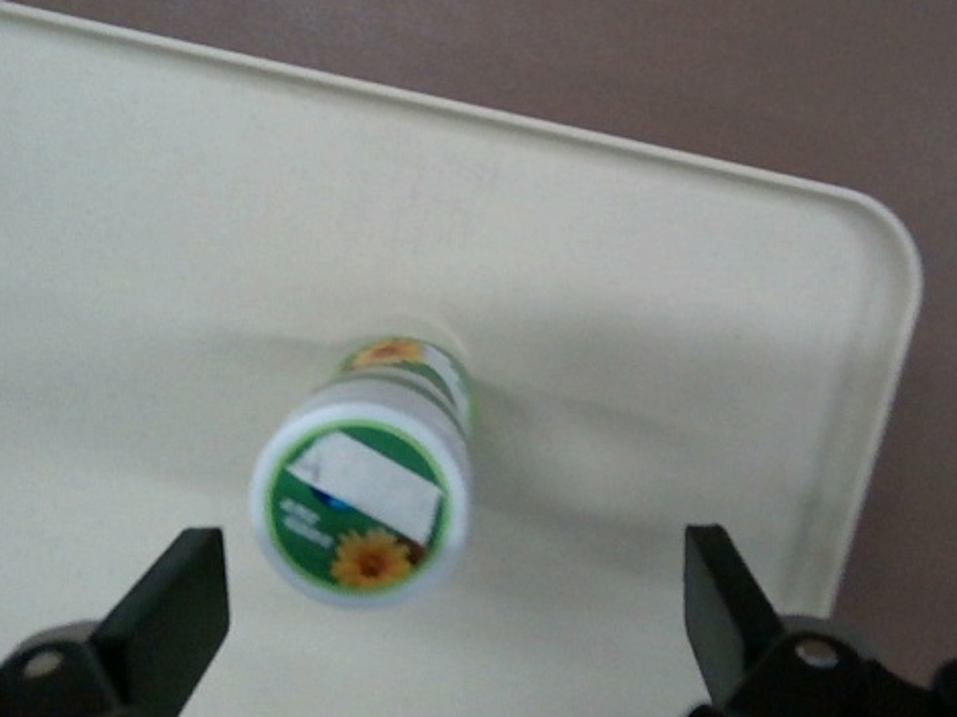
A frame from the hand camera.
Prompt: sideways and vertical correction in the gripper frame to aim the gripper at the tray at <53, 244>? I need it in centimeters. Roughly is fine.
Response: You'd move 15 cm left and 5 cm up.

